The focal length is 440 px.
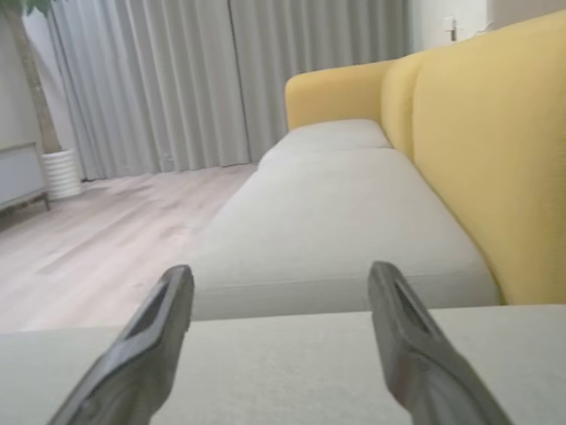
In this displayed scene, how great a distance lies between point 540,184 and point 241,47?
3487mm

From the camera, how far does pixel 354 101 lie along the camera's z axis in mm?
2820

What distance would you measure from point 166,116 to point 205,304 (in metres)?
3.52

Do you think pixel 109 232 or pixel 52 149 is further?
pixel 52 149

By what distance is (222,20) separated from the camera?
366.2 centimetres

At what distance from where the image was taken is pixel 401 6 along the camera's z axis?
3.49m

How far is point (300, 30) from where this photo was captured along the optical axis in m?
3.63

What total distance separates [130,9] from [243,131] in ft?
4.45

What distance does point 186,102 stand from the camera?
3890 millimetres

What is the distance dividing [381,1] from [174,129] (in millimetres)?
2006

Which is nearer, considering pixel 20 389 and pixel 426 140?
pixel 20 389

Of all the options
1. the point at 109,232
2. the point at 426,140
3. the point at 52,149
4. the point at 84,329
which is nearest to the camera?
the point at 84,329

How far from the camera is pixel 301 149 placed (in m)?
1.88

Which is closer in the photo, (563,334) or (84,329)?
(563,334)

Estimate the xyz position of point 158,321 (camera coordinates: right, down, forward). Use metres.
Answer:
(-0.025, 0.022, 0.087)

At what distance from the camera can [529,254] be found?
592mm

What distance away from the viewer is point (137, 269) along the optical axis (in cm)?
174.8

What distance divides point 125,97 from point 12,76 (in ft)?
2.95

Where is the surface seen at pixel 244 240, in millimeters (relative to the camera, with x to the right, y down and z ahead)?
(-70, 52, 797)

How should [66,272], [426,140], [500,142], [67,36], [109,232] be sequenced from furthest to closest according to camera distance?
[67,36], [109,232], [66,272], [426,140], [500,142]

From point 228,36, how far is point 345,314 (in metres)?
3.60

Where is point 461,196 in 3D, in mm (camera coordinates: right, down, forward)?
(360, -31, 894)

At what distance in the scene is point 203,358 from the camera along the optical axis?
16.40 inches
